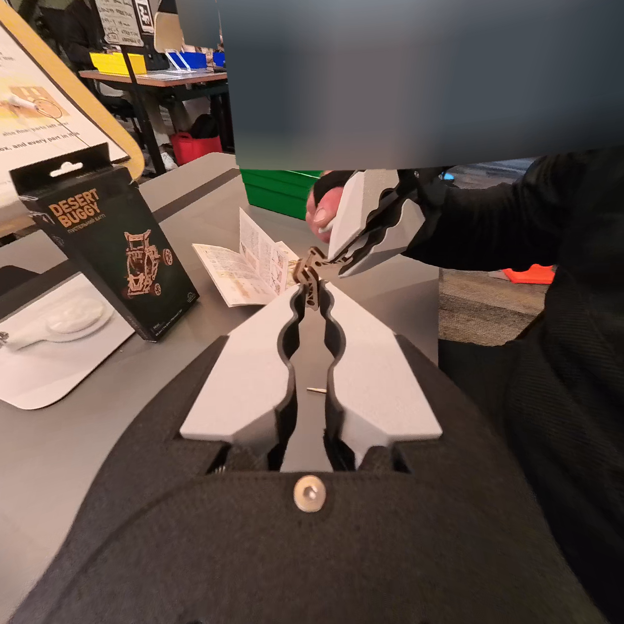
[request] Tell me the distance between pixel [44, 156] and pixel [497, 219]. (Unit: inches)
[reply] 20.0 in.
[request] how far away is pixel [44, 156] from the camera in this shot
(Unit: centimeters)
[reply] 26.2 cm.
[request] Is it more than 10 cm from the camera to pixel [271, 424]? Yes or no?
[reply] No.
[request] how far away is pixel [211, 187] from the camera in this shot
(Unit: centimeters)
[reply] 69.2 cm.
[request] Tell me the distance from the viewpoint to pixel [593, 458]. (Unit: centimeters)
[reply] 18.3 cm.
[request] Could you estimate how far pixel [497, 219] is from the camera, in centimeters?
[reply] 33.2 cm.
